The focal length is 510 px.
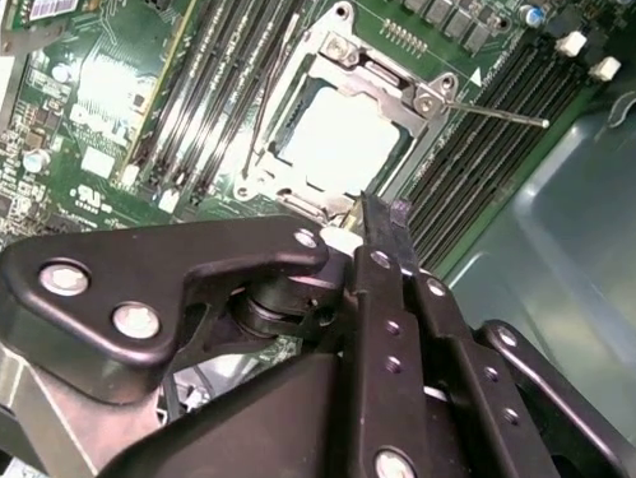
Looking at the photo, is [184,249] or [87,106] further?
[87,106]

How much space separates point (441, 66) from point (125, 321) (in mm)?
196

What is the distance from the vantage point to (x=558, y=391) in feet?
0.336

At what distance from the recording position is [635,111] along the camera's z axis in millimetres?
208

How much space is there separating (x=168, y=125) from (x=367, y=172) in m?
0.093

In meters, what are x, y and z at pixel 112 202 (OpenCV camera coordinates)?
(-0.102, -0.018, 0.255)

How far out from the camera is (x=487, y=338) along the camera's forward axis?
0.114m

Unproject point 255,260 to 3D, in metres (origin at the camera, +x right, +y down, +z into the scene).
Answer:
(-0.012, 0.004, 0.098)

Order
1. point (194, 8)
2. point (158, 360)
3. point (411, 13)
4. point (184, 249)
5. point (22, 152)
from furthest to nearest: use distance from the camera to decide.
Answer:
point (22, 152), point (411, 13), point (194, 8), point (184, 249), point (158, 360)

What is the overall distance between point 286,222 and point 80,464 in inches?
2.59

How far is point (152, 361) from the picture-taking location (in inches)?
2.65

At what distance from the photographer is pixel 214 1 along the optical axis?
0.210m

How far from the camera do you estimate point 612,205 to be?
19.7cm

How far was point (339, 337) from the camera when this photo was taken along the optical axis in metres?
0.098

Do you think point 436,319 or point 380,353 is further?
point 436,319

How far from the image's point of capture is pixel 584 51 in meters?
0.205

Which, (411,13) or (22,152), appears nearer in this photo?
(411,13)

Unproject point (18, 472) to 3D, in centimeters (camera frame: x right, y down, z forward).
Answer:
(-14.7, 11.5, 24.6)

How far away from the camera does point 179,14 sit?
21.4cm

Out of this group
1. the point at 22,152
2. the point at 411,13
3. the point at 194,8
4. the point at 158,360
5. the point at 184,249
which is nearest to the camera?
the point at 158,360

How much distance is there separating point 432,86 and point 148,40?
0.125m

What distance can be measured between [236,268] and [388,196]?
0.169m

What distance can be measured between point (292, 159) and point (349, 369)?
0.168 meters
